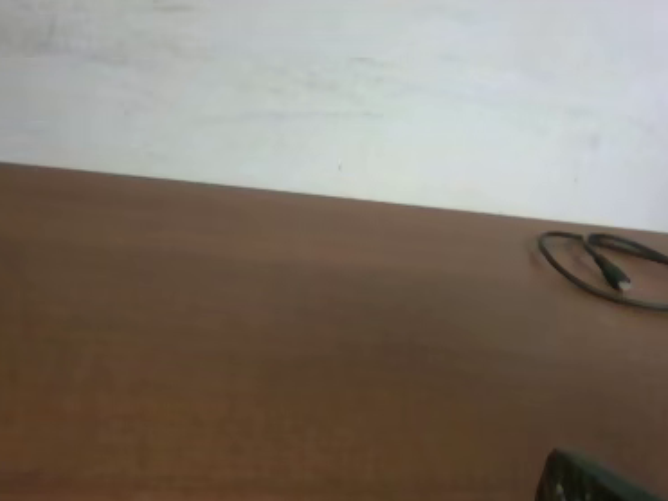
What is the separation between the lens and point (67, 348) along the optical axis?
351mm

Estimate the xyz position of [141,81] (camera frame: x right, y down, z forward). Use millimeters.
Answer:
(-187, -163, 554)

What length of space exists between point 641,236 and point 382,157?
1.052 ft

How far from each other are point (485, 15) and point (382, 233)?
22.7cm

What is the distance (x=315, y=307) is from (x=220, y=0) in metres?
0.30

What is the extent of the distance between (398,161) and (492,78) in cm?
12.1

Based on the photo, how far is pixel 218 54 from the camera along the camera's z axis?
0.55 meters

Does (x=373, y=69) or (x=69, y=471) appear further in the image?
(x=373, y=69)

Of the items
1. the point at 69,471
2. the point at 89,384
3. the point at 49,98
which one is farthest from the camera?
the point at 49,98

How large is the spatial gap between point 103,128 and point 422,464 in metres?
0.44

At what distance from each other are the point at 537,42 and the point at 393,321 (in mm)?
331

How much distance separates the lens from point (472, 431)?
0.36 metres

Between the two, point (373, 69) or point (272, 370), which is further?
point (373, 69)

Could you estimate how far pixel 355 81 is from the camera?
588mm

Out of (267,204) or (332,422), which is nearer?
(332,422)

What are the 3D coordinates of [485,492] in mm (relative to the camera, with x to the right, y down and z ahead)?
(81, 132, 323)

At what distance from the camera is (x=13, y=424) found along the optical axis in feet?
0.96

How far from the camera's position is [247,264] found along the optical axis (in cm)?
48.7

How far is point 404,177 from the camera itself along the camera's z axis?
0.65 m

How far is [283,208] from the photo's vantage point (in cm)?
59.3

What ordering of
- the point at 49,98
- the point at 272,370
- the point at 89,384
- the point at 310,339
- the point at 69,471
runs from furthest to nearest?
the point at 49,98 → the point at 310,339 → the point at 272,370 → the point at 89,384 → the point at 69,471

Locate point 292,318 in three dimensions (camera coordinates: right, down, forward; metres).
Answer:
(-0.031, 0.050, 0.431)

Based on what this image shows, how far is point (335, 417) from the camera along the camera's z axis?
1.148 feet
